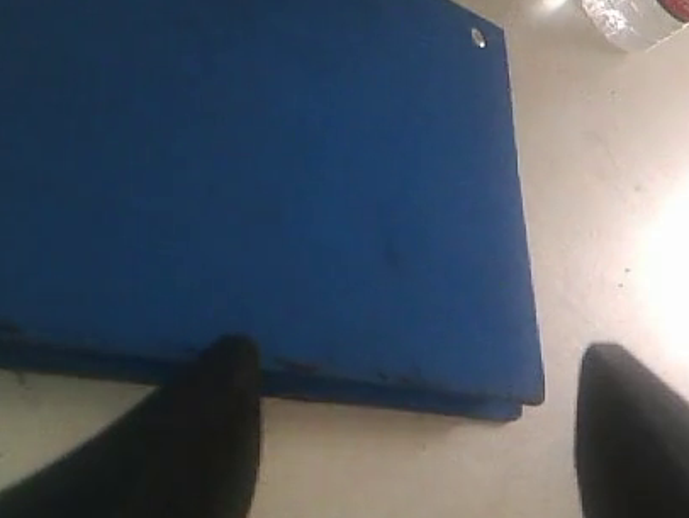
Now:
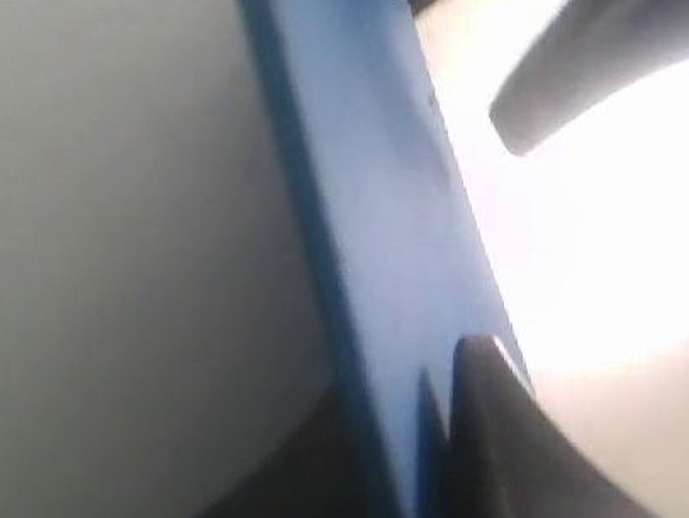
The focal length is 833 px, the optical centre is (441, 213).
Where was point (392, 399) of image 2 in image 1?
moved
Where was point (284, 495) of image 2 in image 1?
on the gripper
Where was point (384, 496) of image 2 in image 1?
on the gripper
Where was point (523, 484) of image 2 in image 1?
on the gripper
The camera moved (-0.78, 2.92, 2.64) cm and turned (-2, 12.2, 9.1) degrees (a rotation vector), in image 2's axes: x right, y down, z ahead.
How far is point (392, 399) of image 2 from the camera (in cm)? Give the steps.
Same point in image 1: it moved, so can't triangulate
Depth ≈ 9.3 cm
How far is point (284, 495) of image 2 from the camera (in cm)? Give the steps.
Same point in image 1: it moves with the camera, so can't triangulate
Depth ≈ 7.5 cm
